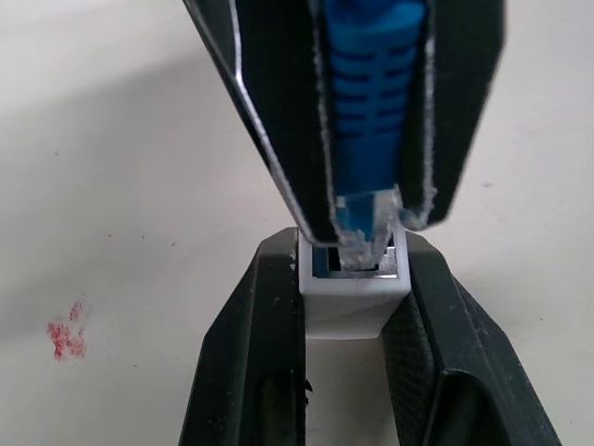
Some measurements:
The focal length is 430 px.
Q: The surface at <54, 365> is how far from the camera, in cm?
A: 10.8cm.
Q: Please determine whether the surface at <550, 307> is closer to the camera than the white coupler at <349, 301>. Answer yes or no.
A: No.
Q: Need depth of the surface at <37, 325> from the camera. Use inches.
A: 4.4in.
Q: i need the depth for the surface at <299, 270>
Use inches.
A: 2.9in.
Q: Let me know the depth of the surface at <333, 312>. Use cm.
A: 7.7cm.
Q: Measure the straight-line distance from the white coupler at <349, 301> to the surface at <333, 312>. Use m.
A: 0.006m.
